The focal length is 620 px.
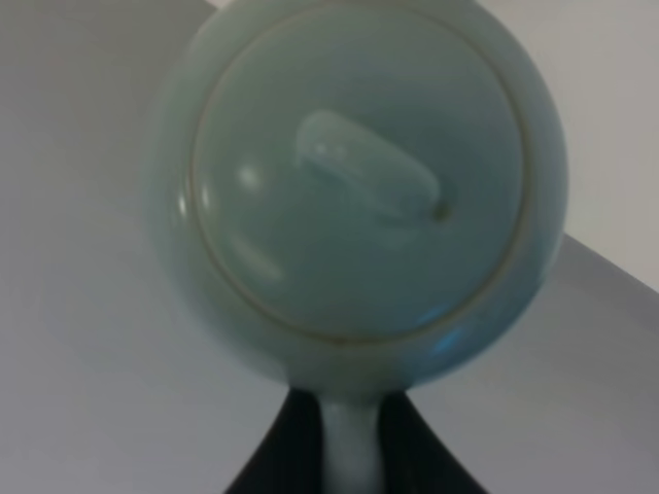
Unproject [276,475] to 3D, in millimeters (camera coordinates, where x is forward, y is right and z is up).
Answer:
(89, -8, -32)

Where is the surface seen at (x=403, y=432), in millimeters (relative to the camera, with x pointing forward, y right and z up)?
(99, 11, -29)

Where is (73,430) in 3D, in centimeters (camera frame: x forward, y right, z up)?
(31.4, -13.0, -8.9)

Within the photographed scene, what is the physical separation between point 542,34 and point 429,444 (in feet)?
0.565

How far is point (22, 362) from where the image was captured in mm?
311

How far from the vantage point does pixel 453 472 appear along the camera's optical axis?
0.088m

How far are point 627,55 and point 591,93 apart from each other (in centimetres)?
2.4

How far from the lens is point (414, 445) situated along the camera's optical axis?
9.6cm

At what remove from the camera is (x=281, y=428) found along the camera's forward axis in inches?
4.03

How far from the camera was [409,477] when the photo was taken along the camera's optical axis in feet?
0.288

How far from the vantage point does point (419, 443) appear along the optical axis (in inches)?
3.79

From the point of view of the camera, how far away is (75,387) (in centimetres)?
31.3

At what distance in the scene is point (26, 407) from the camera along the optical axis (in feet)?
1.026

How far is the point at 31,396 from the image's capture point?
31.2 centimetres
